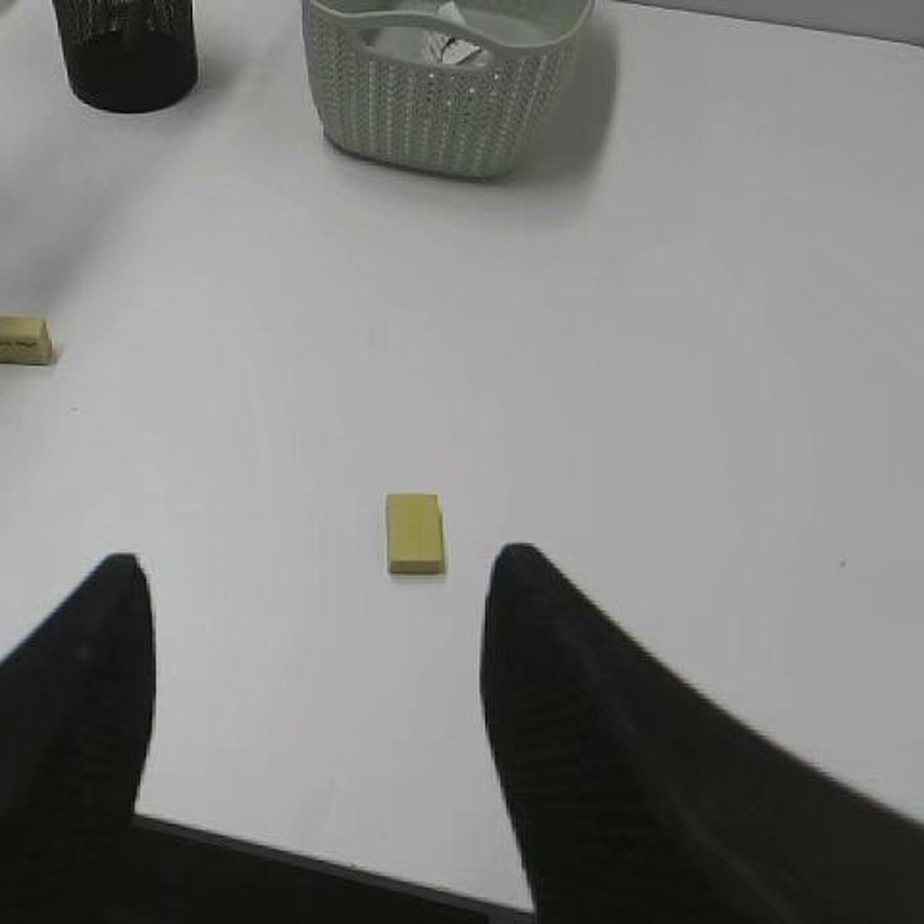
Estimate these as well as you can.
**Question:** Follow the gripper's pointing line: does it get within 4 cm of the basket at <399, 106>? Yes or no?
**Answer:** No

**Question:** Compute the distance along the gripper's forward axis from the finger tips to the eraser at <416, 534>. In cm, please. Just the number.
**Answer:** 22.4

**Question:** How much approach distance remains between the fingertips and the basket at <399, 106> (cm)? Just the number.
**Answer:** 41.7

**Question:** The eraser at <416, 534>, left or right of the fingertips, and how much (cm)?
**Answer:** 4.1 to the right

